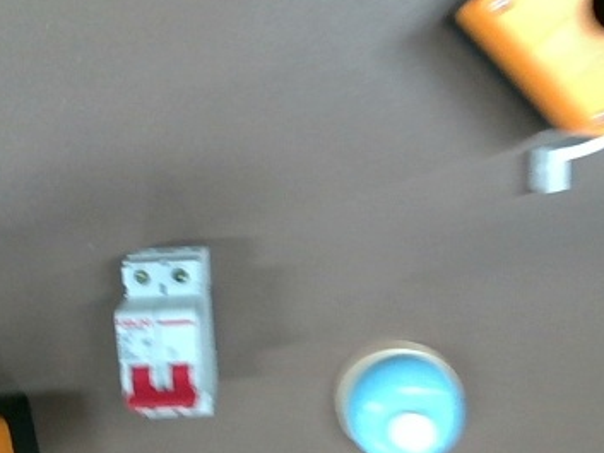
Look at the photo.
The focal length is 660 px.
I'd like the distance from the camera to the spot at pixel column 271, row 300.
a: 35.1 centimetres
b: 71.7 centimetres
a
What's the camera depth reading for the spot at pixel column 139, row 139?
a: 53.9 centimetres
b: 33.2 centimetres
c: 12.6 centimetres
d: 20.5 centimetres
b
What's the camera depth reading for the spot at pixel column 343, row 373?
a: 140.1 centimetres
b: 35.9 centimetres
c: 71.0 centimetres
b
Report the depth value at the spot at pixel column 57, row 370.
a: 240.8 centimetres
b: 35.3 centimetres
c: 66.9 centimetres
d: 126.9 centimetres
b
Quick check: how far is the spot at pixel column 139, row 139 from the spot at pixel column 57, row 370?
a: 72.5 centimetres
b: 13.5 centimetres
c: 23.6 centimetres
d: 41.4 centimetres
b
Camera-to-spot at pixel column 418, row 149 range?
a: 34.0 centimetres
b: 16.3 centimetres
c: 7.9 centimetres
a
